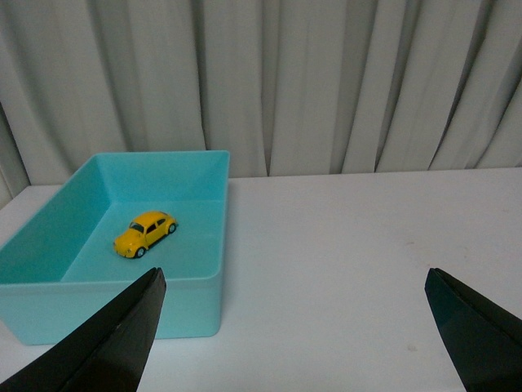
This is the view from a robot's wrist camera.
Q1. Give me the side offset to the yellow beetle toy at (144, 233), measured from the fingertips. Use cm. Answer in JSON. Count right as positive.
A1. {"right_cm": -17.0}

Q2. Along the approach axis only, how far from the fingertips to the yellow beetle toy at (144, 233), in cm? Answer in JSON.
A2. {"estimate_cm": 29.3}

